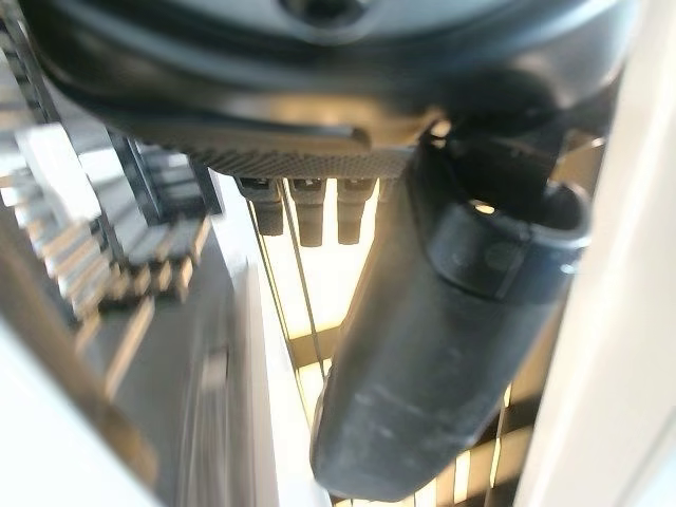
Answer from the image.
The 3D distance between the spot at (400, 448) and the spot at (357, 352) comes to 2.5cm.
The z-distance from the camera to the spot at (352, 333) is 7.1cm.
Of the spot at (502, 249) and the spot at (400, 448), the camera is farther from the spot at (400, 448).
The picture puts the spot at (7, 449) at a depth of 13.2cm.
The spot at (494, 336) lies at roughly 5.5cm from the camera.
